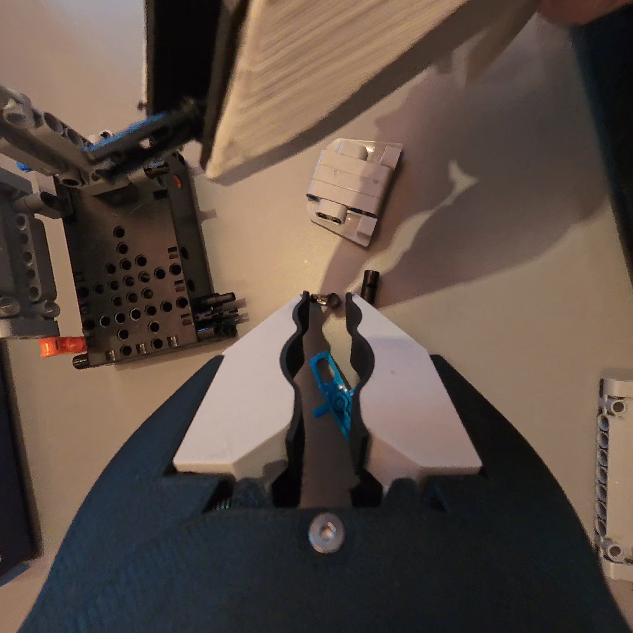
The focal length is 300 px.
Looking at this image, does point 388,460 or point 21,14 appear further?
point 21,14

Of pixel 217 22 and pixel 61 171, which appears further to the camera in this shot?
pixel 61 171

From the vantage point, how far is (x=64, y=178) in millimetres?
135

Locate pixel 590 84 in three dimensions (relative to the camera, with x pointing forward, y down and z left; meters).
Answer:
(0.140, -0.111, -0.133)

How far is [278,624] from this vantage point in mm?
39

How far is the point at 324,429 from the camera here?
0.500 ft

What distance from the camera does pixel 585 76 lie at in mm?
143

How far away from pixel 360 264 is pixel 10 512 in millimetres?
229

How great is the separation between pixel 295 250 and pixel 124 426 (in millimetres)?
137

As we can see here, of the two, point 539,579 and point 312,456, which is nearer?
point 539,579

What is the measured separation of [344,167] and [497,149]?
0.08 metres

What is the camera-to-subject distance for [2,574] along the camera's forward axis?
15.2 cm

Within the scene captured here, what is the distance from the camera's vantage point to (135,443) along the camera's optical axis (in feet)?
0.22

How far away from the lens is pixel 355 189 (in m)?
0.15

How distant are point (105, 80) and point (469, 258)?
22.8 cm

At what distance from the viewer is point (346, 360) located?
15.3 centimetres

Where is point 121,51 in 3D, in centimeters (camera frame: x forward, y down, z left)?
(18.2, -15.2, 11.1)
